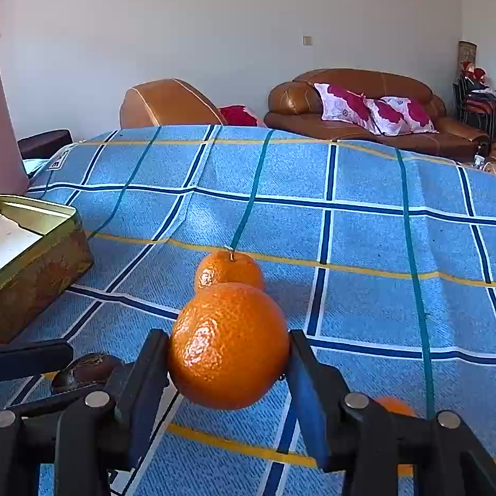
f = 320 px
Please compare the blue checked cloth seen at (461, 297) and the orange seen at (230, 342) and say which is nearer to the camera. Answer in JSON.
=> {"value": "orange"}
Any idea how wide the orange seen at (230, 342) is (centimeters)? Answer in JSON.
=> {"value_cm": 4.0}
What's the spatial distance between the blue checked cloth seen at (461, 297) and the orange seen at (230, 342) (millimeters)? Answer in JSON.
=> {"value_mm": 208}
